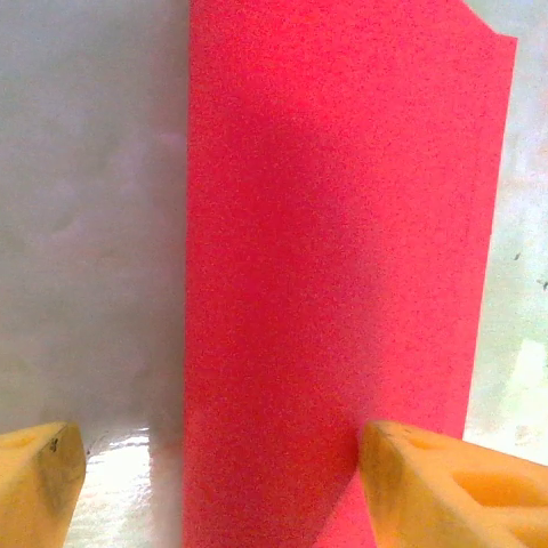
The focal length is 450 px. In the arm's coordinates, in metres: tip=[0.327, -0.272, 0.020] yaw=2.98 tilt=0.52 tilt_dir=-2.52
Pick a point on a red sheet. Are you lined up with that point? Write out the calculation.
Red sheet: at (348, 117)
Where the gripper would land: (208, 402)
Offset right in the image ≈ 0.033 m
Offset up in the image ≈ 0.064 m
Image right, in the arm's axes = (cos(yaw), sin(yaw)) = (cos(2.98), sin(2.98)) = (-0.987, 0.161)
Image up, in the arm's axes = (-sin(yaw), cos(yaw)) = (-0.161, -0.987)
Move = offset right × image right + offset up × image up = 0.033 × (-0.987, 0.161) + 0.064 × (-0.161, -0.987) = (-0.043, -0.058) m
New position = tip + move = (0.327, -0.272) + (-0.043, -0.058) = (0.284, -0.330) m
Length of the move = √((-0.043)² + (-0.058)²) = 0.072 m
Lined up (within 0.02 m)? 0.072 ≥ 0.02, so no
